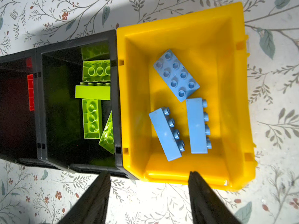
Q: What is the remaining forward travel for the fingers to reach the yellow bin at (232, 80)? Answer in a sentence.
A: The fingertips would draw even with the yellow bin at (232, 80) after a forward move of 0.061 m.
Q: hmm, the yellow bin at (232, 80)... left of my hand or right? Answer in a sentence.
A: Relative to my fingers, the yellow bin at (232, 80) is on my right.
